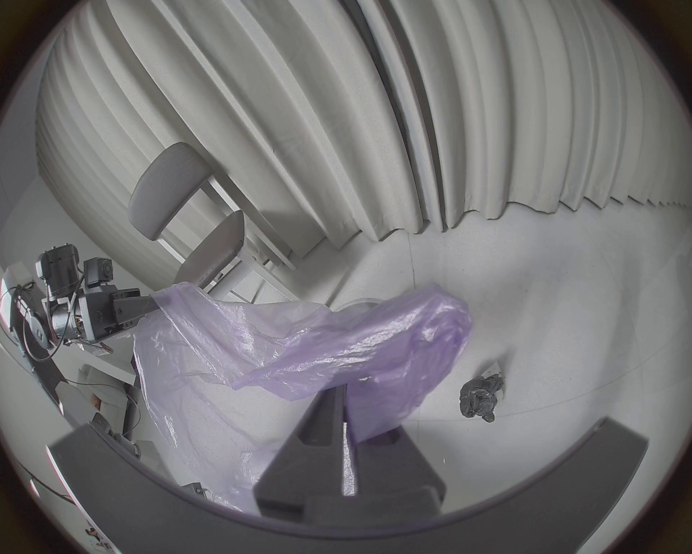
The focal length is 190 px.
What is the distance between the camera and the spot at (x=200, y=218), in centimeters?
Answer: 83.3 cm
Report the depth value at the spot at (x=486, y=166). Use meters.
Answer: 0.488 m
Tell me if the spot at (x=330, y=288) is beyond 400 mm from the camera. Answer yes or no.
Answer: Yes
